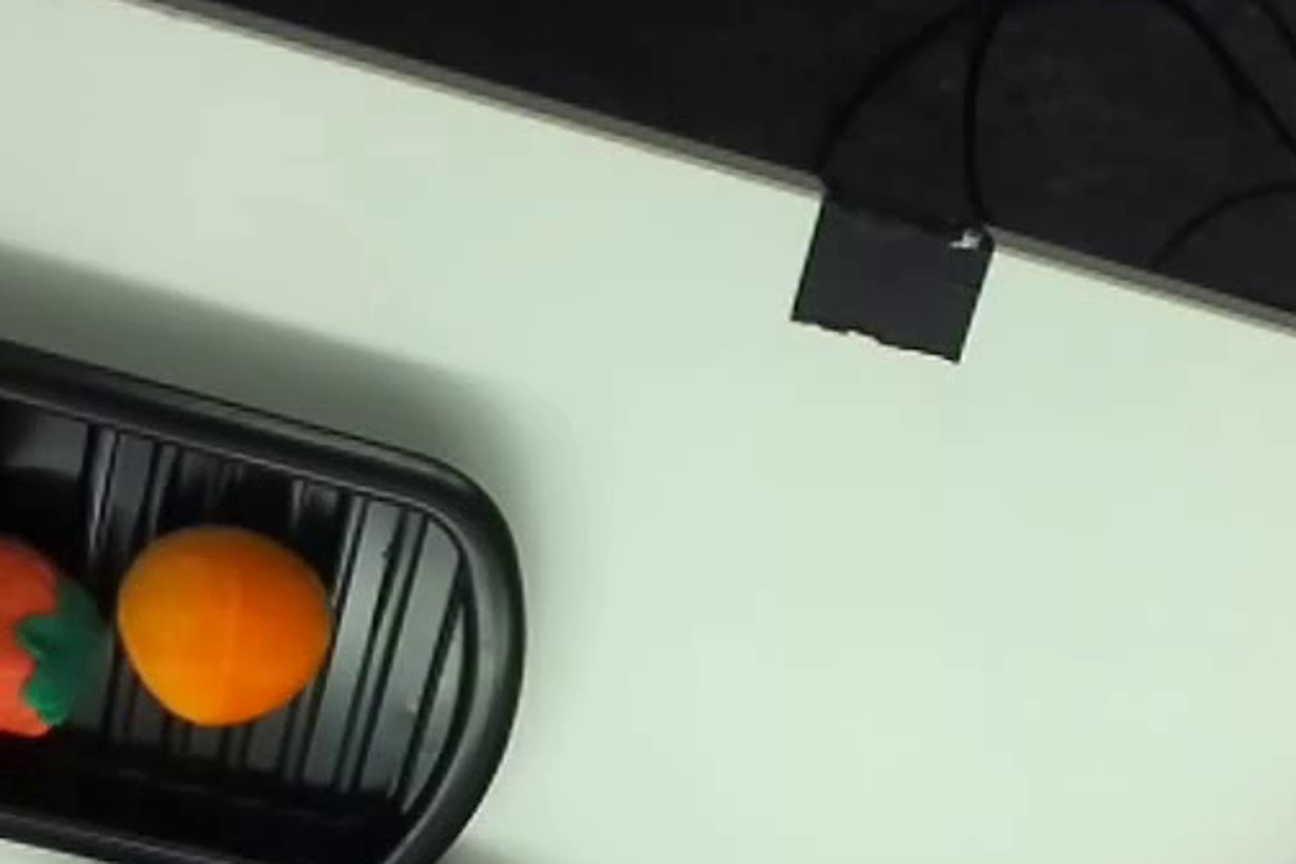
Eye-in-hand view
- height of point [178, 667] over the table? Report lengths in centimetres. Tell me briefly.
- Its height is 4.1 cm.
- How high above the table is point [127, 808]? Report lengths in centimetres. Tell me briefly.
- Its height is 2.2 cm.
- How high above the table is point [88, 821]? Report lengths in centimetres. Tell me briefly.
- It's 2.7 cm up.
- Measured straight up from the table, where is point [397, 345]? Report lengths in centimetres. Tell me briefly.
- Its height is 0.0 cm.
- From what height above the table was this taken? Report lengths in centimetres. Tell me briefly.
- The camera is at 51.3 cm.
